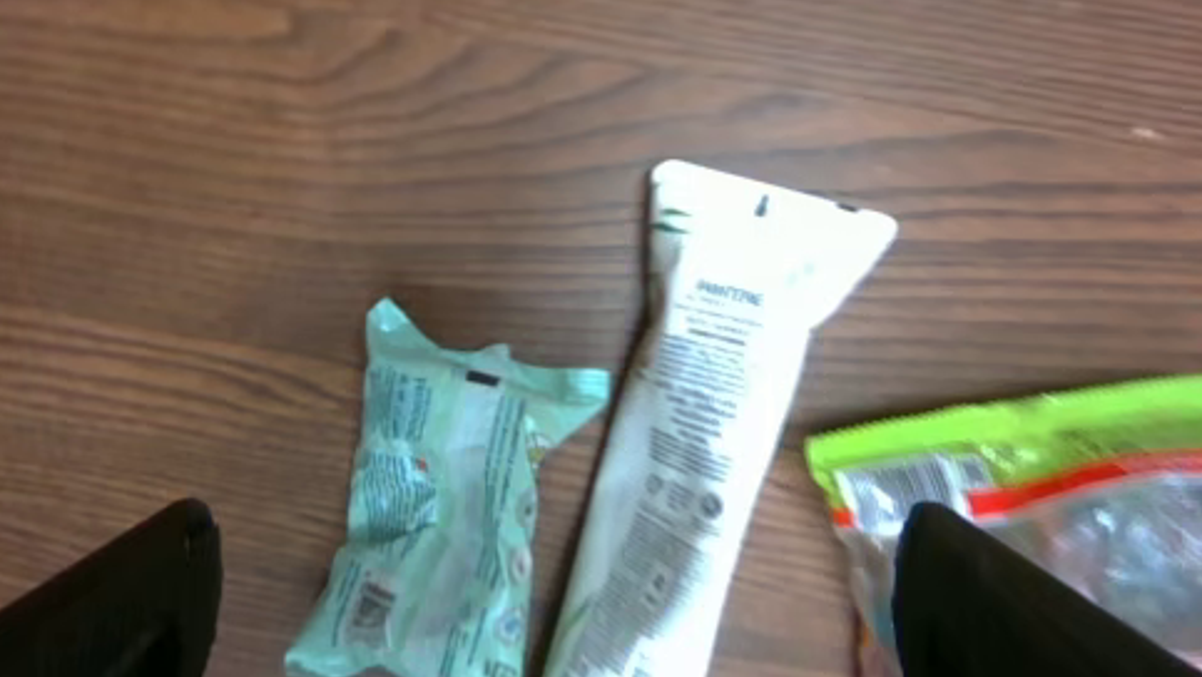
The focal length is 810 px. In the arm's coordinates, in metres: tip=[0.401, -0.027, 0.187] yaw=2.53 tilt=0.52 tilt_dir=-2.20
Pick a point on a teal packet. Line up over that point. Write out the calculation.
Teal packet: at (421, 616)
Where the gripper would land: (539, 403)
Offset right in the picture ≈ -0.036 m
Offset up in the picture ≈ -0.068 m
Picture right, in the arm's axes = (cos(yaw), sin(yaw)) = (cos(2.53), sin(2.53)) = (-0.819, 0.574)
Picture up, in the arm's axes = (-sin(yaw), cos(yaw)) = (-0.574, -0.819)
Move = offset right * picture right + offset up * picture up = -0.036 * (-0.819, 0.574) + (-0.068) * (-0.574, -0.819) = (0.069, 0.035) m
New position = tip + move = (0.401, -0.027) + (0.069, 0.035) = (0.470, 0.008) m
Length of the move = sqrt(0.069^2 + 0.035^2) = 0.077 m
Already lined up (within 0.02 m)? 0.077 >= 0.02, so no
